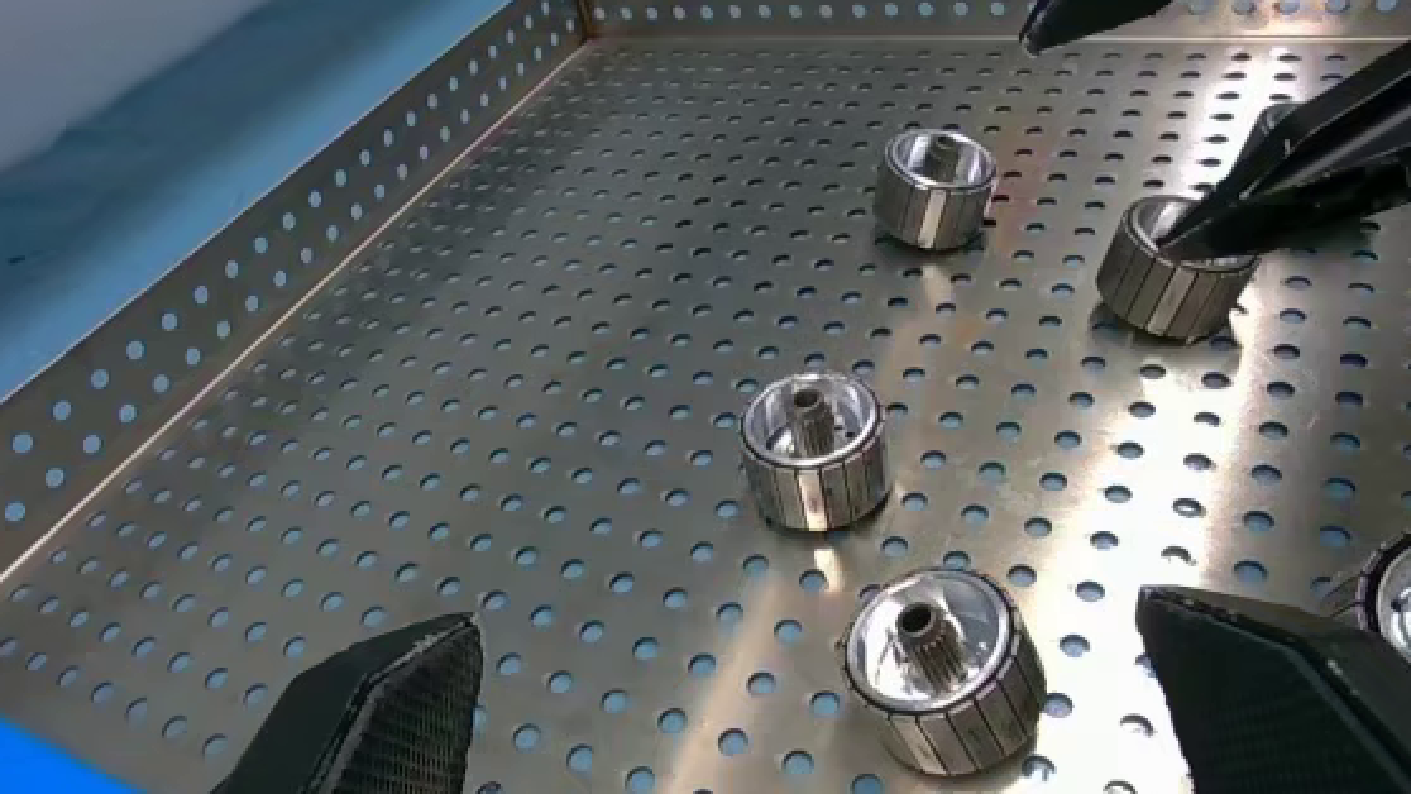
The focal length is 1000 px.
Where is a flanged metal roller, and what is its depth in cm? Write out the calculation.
Pixel: (818, 426)
Edge pixels: (745, 457), (884, 446)
Size in the image = √((884 - 745)² + (457 - 446)²) = 139 px
True size ≈ 3.3 cm
Depth = focal length · true size / size in the image = 1000 · 3.3 / 139 = 23.7 cm
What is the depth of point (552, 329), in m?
0.34
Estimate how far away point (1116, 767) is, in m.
0.20
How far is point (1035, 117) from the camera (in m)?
0.37
